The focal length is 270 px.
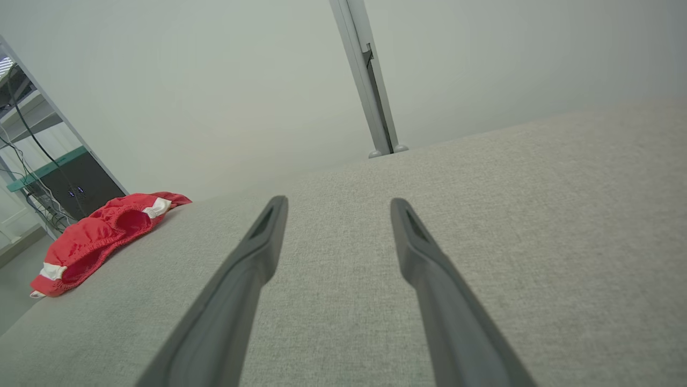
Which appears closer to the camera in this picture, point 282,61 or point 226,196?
point 226,196

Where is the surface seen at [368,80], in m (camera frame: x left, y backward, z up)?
(-0.063, -0.635, 0.269)

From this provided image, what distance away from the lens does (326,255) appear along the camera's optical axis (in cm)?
26.1

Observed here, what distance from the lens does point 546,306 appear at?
0.525 feet

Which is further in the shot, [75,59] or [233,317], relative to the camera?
[75,59]

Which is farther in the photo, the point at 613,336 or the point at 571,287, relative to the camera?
the point at 571,287

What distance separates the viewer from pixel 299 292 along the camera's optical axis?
0.768ft

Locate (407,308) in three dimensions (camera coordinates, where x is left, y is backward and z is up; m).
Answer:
(-0.047, -0.189, -0.085)

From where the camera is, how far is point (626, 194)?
20.5 cm

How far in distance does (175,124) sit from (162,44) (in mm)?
226

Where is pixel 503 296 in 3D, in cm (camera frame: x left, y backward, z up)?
(-10.8, -17.3, -7.1)

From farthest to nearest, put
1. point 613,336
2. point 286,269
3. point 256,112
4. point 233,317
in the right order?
point 256,112, point 286,269, point 613,336, point 233,317

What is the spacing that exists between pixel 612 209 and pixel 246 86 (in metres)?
0.738

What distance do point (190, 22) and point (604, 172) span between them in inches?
32.59

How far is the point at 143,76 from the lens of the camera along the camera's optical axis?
0.728 meters

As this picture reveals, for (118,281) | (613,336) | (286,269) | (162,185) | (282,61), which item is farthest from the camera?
(162,185)

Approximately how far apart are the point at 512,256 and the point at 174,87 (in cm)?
87.6

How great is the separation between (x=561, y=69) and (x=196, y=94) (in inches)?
35.30

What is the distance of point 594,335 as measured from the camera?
0.458ft

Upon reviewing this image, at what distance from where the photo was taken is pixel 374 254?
24.2 centimetres

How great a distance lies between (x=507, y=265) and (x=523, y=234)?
35 mm

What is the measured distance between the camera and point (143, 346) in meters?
0.244

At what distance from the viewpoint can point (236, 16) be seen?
0.600 meters
